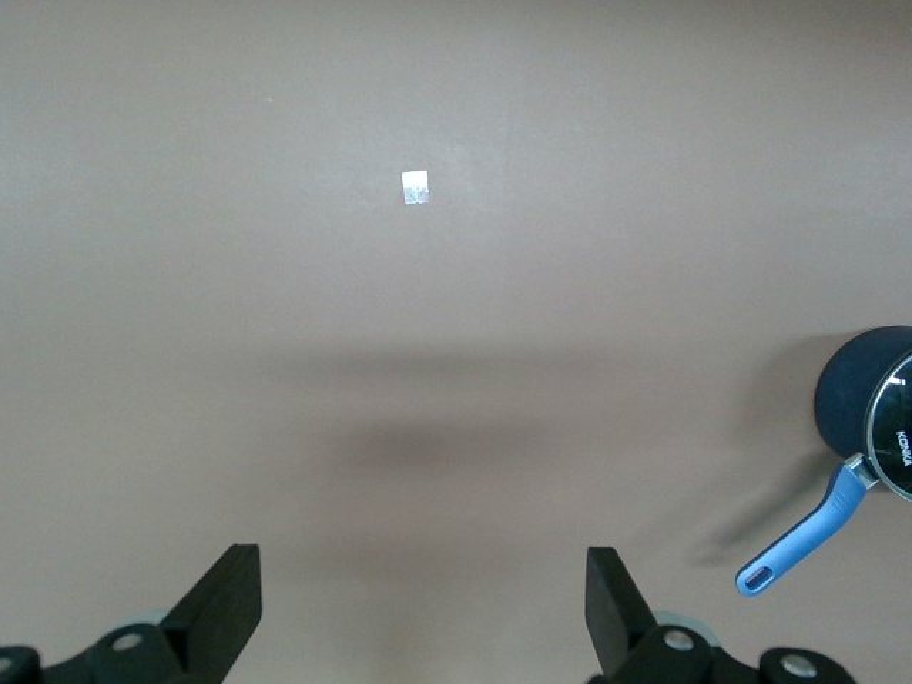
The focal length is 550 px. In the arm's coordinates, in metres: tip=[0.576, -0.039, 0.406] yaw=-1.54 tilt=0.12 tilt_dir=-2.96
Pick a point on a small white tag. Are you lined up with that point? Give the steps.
Small white tag: pixel (416, 187)
Spot straight below the gripper: (442, 325)
Offset right in the image: about -0.022 m
Offset up in the image: about 0.138 m
Image right, in the arm's axes = (cos(yaw), sin(yaw)) = (cos(-1.54), sin(-1.54)) = (0.031, -1.000)
Image up, in the arm's axes = (-sin(yaw), cos(yaw)) = (1.000, 0.031)
Move = offset right * image right + offset up * image up = -0.022 * (0.031, -1.000) + 0.138 * (1.000, 0.031) = (0.137, 0.026) m
Goal = tip + move = (0.576, -0.039) + (0.137, 0.026) = (0.713, -0.013) m
Distance to move = sqrt(0.137^2 + 0.026^2) = 0.139 m
Lined up (within 0.02 m)? 0.139 >= 0.02, so no
